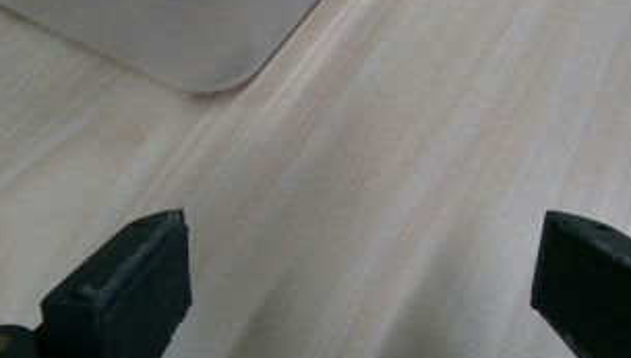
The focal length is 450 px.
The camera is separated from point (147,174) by 15.1 cm.
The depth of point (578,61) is 17.7 cm.
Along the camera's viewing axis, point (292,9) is 16.4 cm out.
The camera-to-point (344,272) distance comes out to 13.3 cm.
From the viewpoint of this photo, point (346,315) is 12.7 cm away.
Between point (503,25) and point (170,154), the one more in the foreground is point (170,154).
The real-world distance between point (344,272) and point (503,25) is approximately 12.6 cm.
